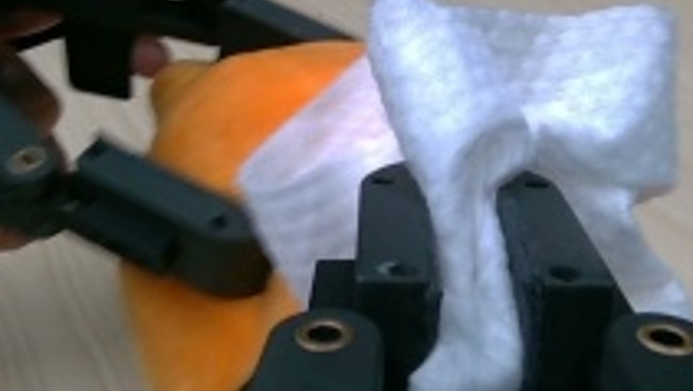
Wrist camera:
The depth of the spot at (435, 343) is 7.9 centimeters.
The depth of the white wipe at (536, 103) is 10.0 centimeters.
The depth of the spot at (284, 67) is 15.6 centimeters.
